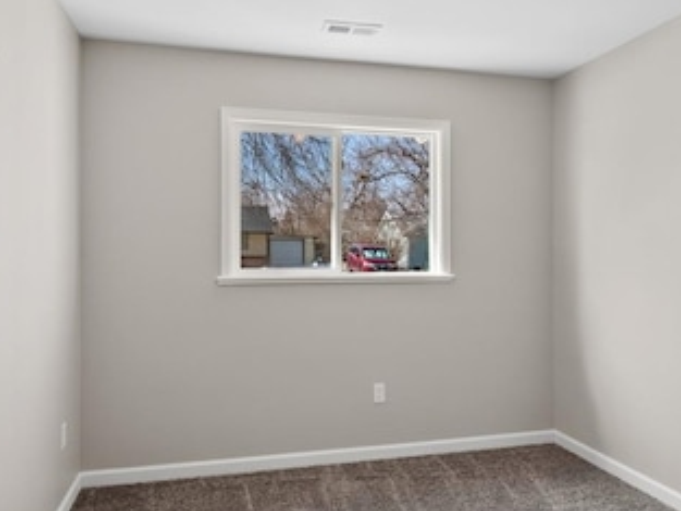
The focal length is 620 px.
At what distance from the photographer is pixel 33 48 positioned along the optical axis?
8.03ft

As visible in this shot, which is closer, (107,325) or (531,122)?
(107,325)

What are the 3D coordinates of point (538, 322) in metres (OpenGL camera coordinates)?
(1.29, -0.44, -4.01)

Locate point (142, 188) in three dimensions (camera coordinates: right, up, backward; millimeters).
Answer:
(-1072, 369, -3417)

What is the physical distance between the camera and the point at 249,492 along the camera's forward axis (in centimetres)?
325

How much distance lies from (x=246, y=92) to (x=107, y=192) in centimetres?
95

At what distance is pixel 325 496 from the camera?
3.19 m

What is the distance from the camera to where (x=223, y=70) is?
3.52 m

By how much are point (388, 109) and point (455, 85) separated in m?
0.48

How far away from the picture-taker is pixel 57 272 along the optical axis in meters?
2.84

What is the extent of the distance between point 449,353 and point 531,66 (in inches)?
72.3

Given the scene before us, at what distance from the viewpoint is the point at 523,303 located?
13.1ft

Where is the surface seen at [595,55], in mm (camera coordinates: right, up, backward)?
(1480, 1162, -3555)

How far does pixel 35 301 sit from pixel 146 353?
1035 mm

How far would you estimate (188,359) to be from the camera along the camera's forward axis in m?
3.49

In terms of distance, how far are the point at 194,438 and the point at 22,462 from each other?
4.13 feet

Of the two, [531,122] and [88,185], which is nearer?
[88,185]

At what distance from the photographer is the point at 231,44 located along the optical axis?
3400mm

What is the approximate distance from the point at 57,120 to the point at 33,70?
410mm

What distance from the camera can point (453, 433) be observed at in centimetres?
385
